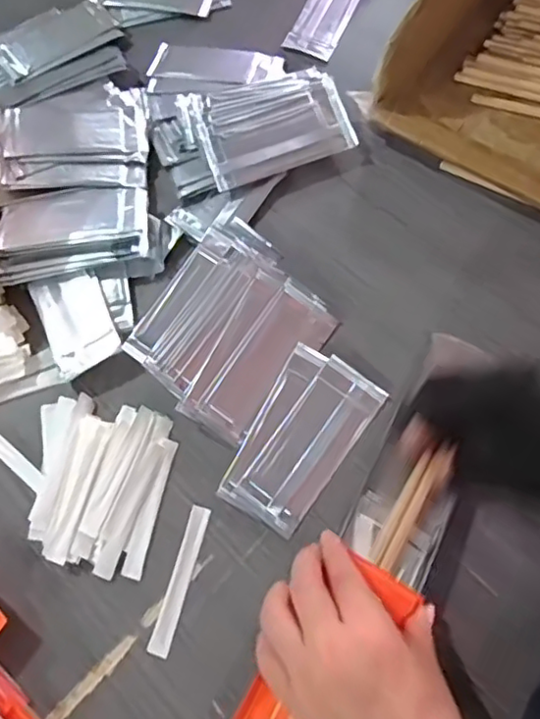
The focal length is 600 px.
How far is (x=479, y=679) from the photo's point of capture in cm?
42.0

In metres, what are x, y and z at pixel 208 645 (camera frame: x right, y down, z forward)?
(-0.043, 0.179, 0.419)

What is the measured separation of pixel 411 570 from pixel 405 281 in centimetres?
20.4

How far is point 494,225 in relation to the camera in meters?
0.500

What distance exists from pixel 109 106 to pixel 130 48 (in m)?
0.092

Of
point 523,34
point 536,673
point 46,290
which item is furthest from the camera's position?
point 523,34

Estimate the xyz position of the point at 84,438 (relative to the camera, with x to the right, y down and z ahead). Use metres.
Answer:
(-0.136, 0.055, 0.436)

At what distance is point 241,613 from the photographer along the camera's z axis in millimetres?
425

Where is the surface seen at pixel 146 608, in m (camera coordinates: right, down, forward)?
(-0.085, 0.161, 0.424)

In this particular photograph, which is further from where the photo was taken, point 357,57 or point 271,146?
point 357,57

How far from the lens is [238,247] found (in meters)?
0.472

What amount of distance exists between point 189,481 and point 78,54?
0.402 m

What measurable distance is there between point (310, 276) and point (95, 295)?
171 mm

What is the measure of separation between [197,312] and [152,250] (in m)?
0.070

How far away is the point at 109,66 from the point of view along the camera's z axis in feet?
1.674

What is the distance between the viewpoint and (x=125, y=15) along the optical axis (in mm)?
551

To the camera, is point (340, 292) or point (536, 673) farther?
point (340, 292)

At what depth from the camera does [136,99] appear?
0.505 metres

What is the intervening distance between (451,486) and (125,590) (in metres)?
0.225

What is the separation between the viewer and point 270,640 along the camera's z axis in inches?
14.24

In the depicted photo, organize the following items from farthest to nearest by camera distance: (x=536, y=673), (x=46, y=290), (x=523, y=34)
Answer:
(x=523, y=34)
(x=46, y=290)
(x=536, y=673)

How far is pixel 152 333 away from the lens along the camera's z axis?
455 millimetres
